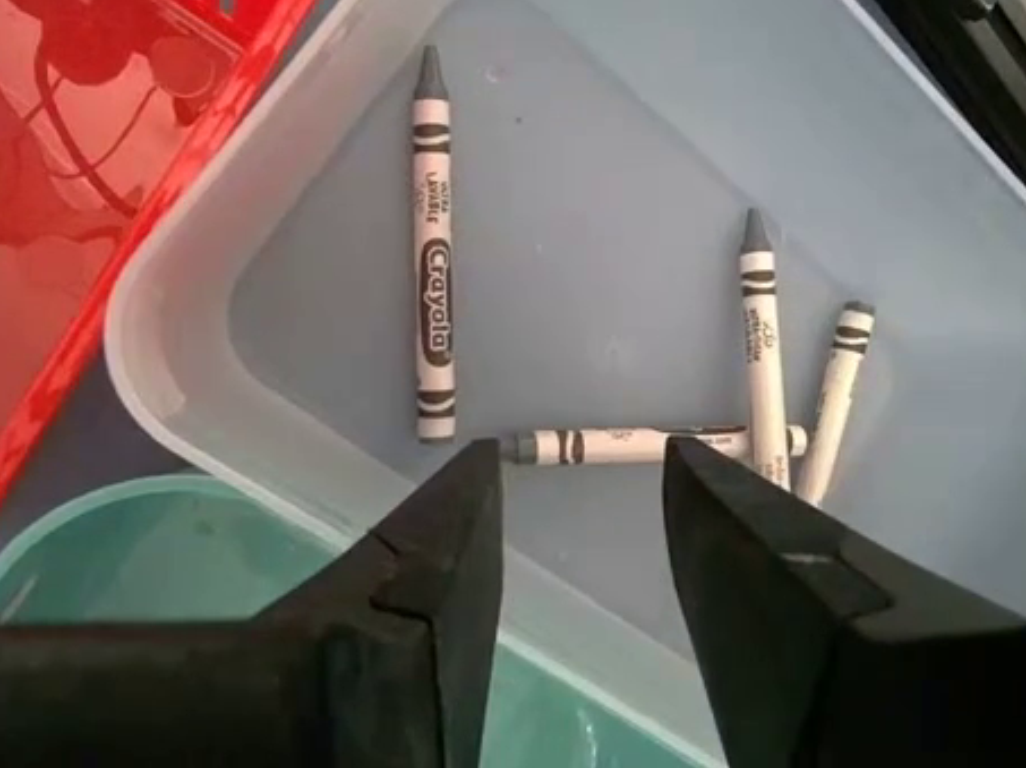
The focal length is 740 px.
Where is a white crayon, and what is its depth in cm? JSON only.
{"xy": [431, 94], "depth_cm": 16.4}
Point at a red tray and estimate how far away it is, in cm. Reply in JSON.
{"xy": [23, 87], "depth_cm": 14.7}
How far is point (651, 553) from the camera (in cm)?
19.3
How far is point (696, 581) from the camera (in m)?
0.092
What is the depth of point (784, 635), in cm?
6.9
